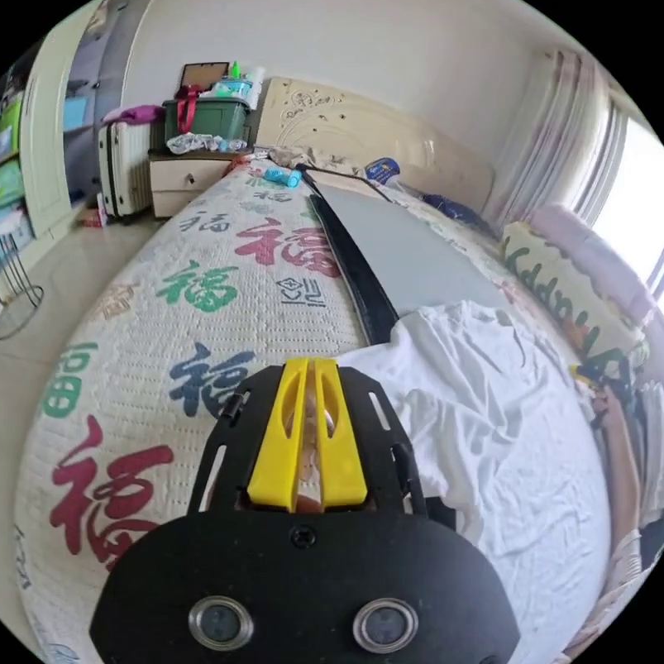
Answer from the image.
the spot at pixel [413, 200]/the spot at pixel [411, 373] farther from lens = the spot at pixel [413, 200]
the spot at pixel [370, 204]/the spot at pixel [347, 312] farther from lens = the spot at pixel [370, 204]
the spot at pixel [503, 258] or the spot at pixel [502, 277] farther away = the spot at pixel [503, 258]
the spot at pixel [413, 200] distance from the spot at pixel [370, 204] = 44 in
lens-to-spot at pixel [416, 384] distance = 12 in
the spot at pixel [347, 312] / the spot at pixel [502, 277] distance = 48 in
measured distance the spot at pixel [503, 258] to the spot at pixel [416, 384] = 77 in
